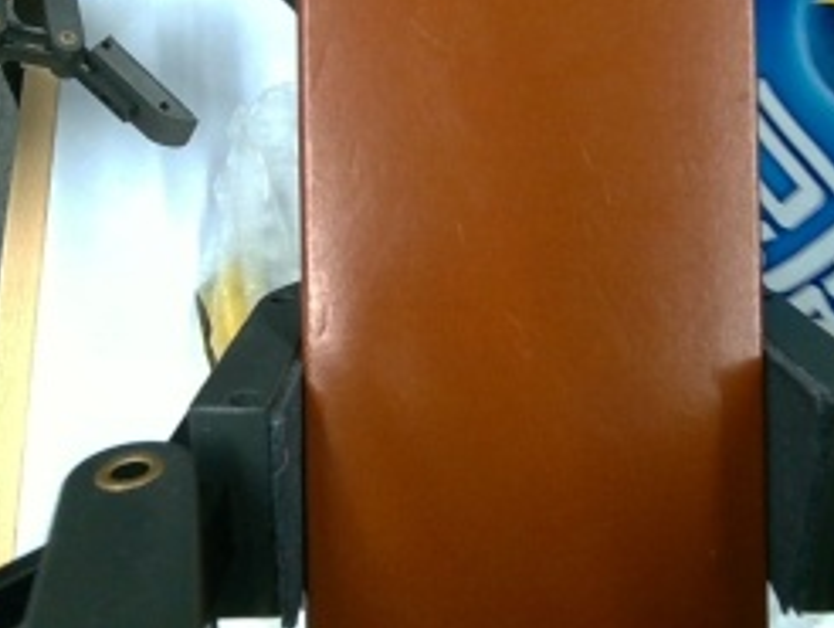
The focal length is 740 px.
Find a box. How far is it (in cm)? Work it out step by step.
Pixel: (530, 212)
Edge pixels: (310, 281), (755, 274)
Span in the image = sqrt((755 - 310)^2 + (281 - 274)^2) = 445 px
Real span ≈ 4.7 cm
Depth = focal length * real span / span in the image = 740 * 4.7 / 445 = 7.8 cm
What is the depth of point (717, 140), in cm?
7.8
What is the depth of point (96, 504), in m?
0.06
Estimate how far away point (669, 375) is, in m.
0.08
